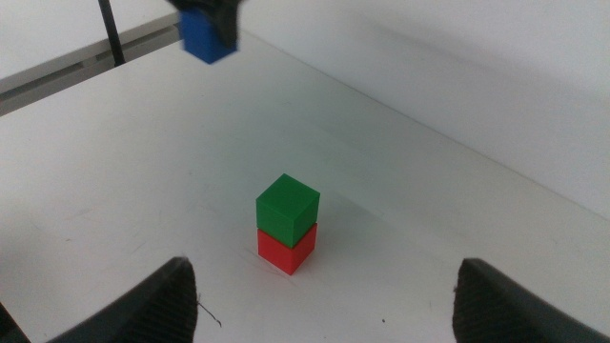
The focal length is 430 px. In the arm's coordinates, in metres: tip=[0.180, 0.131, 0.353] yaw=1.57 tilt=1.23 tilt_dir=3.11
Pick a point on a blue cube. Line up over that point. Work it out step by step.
Blue cube: pixel (207, 35)
Where the gripper would land: below the picture
Offset right in the picture ~ -0.108 m
Offset up in the picture ~ 0.396 m
Picture right, in the arm's axes = (cos(yaw), sin(yaw)) = (cos(1.57), sin(1.57)) = (0.001, 1.000)
Picture up, in the arm's axes = (-sin(yaw), cos(yaw)) = (-1.000, 0.001)
Move = offset right * picture right + offset up * picture up = -0.108 * (0.001, 1.000) + 0.396 * (-1.000, 0.001) = (-0.396, -0.108) m
New position = tip + move = (0.180, 0.131) + (-0.396, -0.108) = (-0.216, 0.023) m
Length of the move = sqrt((-0.396)**2 + (-0.108)**2) = 0.410 m
Lined up already (within 0.02 m)? 0.410 >= 0.02, so no
